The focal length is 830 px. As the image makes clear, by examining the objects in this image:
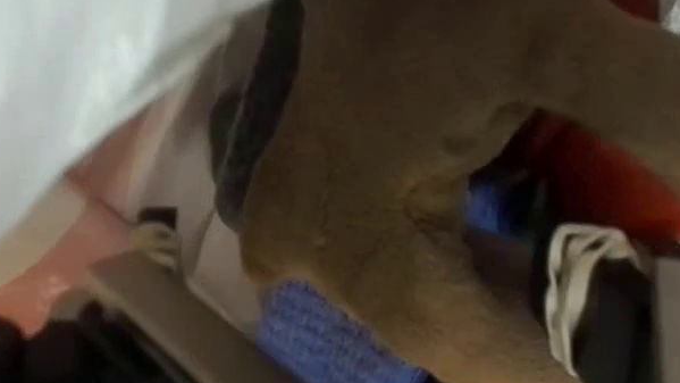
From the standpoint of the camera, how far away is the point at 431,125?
0.19 m

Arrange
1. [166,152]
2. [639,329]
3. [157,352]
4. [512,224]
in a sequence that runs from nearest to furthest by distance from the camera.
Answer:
[157,352] < [639,329] < [512,224] < [166,152]

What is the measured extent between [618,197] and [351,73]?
9.5 cm

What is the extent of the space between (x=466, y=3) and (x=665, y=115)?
4.5 cm

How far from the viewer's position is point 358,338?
28.3 centimetres

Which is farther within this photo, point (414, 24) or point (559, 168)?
point (559, 168)

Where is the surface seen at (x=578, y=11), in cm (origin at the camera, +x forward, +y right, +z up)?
(17.7, 4.8, 3.7)

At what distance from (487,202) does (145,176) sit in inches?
4.92

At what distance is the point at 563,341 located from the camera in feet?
0.53

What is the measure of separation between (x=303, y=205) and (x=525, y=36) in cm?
6.7

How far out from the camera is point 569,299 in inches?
6.25

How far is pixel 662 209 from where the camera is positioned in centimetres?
24.5

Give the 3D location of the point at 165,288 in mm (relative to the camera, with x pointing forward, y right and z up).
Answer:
(123, -26, -14)

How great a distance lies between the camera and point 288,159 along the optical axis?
0.21 metres

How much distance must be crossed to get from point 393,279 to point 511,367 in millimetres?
31

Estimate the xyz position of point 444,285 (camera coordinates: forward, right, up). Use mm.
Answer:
(195, 23, -21)

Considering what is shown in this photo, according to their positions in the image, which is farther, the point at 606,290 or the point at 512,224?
the point at 512,224

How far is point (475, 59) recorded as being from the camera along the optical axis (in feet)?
0.60

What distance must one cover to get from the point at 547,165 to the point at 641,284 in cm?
12.3

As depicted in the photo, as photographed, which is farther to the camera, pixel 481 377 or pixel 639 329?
pixel 481 377

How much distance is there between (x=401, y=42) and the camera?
191 mm

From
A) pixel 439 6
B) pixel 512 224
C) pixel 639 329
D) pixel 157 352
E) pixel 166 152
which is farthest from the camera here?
pixel 166 152

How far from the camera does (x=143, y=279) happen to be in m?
0.12
